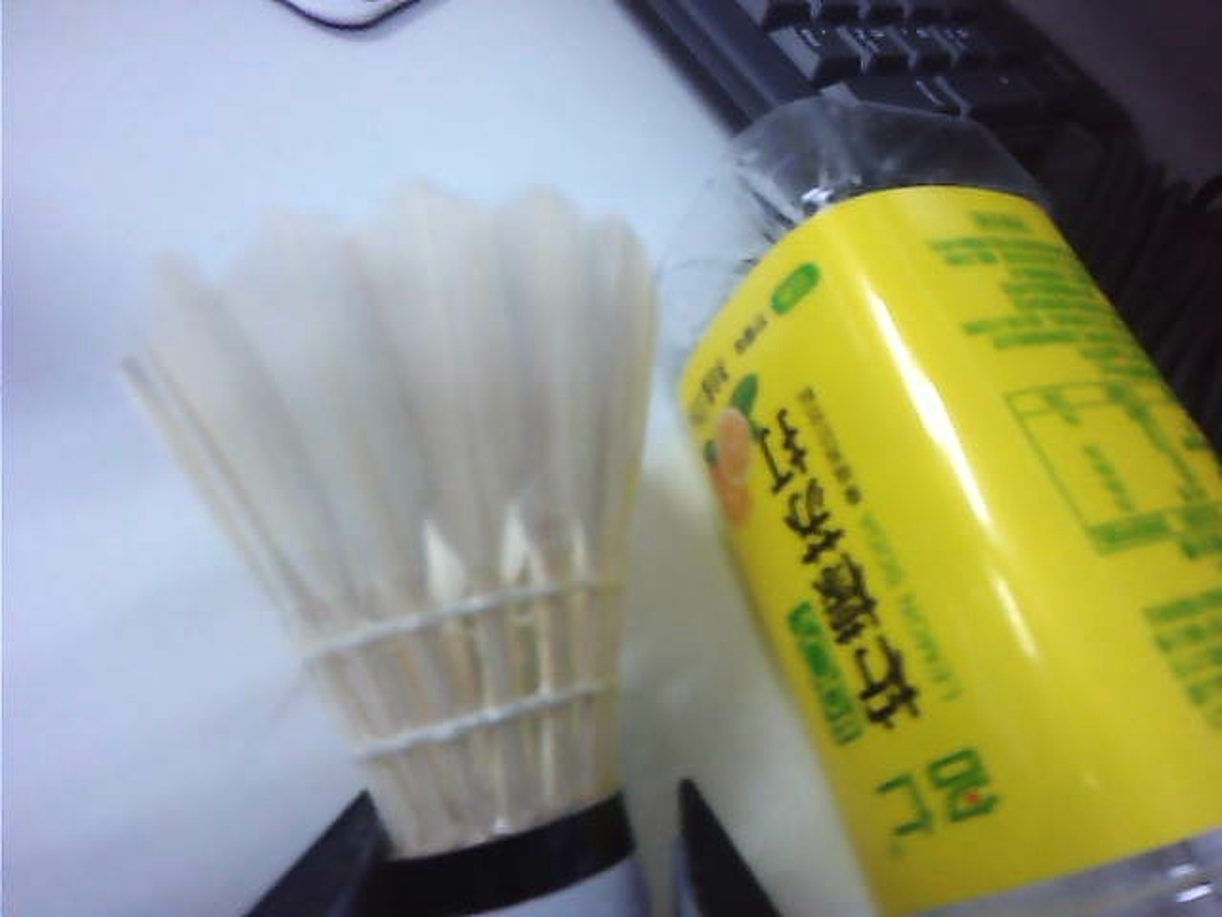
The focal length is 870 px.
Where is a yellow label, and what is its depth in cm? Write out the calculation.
Pixel: (953, 478)
Edge pixels: (868, 194), (1099, 864)
Size in pixels = √((1099 - 868)² + (864 - 194)²) = 709 px
True size ≈ 8.4 cm
Distance = focal length · true size / size in pixels = 870 · 8.4 / 709 = 10.3 cm
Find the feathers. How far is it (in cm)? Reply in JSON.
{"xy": [430, 575], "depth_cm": 8.4}
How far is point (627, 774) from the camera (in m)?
0.12
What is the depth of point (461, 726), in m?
0.08
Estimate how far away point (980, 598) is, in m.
0.10
